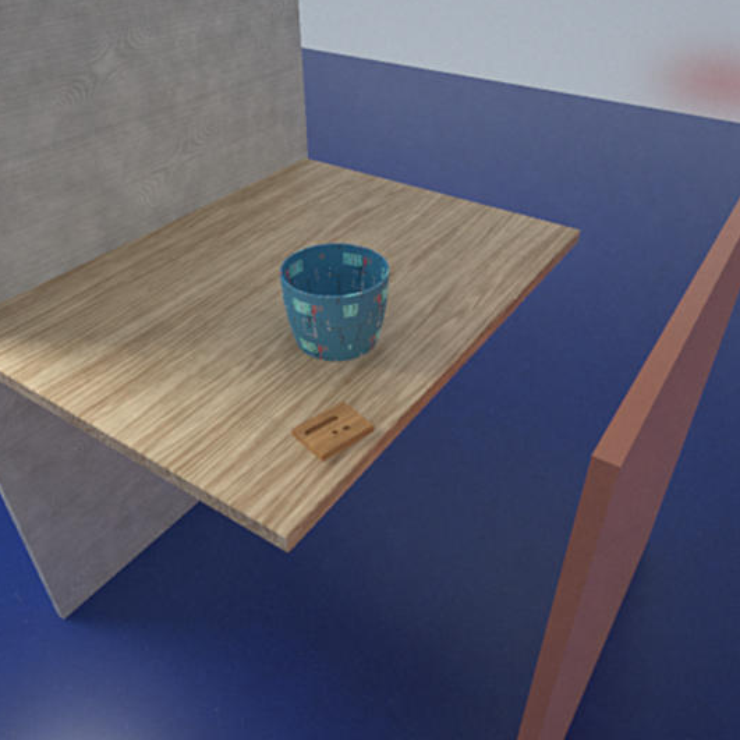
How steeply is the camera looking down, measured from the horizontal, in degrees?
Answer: roughly 38 degrees
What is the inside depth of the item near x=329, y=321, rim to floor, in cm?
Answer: roughly 13 centimetres
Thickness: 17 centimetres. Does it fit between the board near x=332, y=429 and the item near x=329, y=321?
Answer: no
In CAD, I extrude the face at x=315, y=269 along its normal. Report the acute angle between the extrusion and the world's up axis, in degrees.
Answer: roughly 86 degrees
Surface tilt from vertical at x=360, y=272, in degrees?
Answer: roughly 5 degrees
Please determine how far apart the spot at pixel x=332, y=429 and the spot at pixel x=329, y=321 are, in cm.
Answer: roughly 17 centimetres
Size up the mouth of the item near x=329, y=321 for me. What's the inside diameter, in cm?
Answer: roughly 16 centimetres
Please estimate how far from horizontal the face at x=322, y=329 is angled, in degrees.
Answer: roughly 83 degrees
